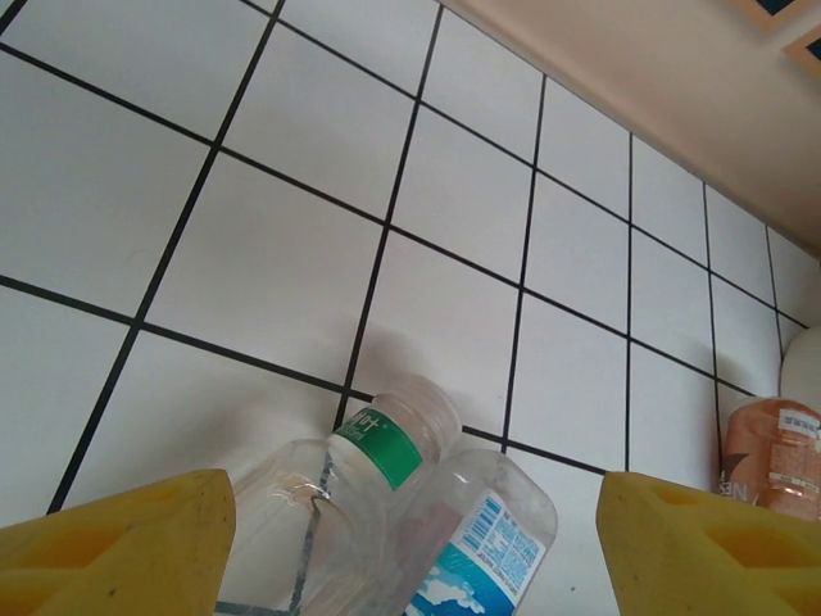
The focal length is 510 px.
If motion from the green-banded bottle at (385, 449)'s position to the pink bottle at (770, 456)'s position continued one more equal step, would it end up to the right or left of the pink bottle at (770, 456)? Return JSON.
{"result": "right"}
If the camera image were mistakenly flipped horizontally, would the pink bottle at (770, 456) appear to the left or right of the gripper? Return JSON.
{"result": "left"}
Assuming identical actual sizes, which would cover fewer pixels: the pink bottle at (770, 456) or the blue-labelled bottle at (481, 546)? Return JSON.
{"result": "the pink bottle"}
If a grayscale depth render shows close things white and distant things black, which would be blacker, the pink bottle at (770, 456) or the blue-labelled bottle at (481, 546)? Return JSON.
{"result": "the pink bottle"}
